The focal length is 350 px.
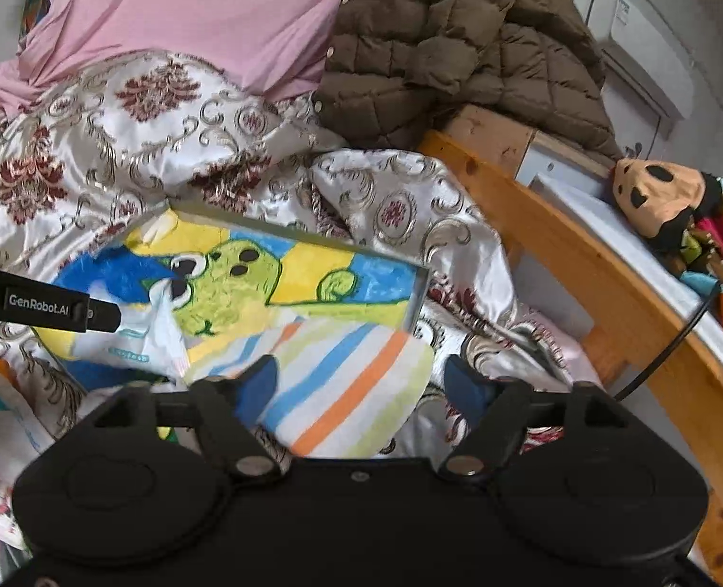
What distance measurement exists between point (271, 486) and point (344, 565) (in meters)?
0.022

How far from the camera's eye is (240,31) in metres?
0.742

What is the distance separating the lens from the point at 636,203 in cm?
35.9

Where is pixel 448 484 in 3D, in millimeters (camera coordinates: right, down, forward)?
(15, 34, 54)

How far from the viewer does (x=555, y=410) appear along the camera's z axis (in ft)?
0.266

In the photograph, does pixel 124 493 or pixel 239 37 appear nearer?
pixel 124 493

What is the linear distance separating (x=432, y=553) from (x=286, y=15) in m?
1.116

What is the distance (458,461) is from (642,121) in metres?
1.989

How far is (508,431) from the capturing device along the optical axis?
69mm

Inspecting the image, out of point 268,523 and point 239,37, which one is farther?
point 239,37

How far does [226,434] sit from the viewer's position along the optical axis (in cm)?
6.8

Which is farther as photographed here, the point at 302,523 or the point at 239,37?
the point at 239,37

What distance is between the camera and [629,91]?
1070 millimetres

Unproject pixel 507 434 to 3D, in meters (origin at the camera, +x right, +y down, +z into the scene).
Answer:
(0.031, 0.030, 0.068)

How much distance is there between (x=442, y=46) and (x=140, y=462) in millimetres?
648

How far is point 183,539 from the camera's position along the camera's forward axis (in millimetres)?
36

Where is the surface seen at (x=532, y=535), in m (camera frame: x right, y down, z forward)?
(0.024, 0.034, 0.037)

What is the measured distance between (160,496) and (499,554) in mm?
52

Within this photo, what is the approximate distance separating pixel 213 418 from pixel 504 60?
31.13 inches

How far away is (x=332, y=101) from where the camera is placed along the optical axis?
2.047 ft

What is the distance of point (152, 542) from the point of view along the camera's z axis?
34mm
